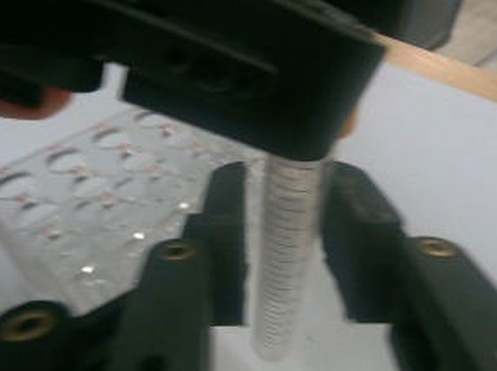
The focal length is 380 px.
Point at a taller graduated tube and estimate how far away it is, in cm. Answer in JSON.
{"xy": [291, 189], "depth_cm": 7.9}
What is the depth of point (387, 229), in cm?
7.3
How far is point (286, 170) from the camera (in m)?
0.076
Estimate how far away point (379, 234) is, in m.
0.073
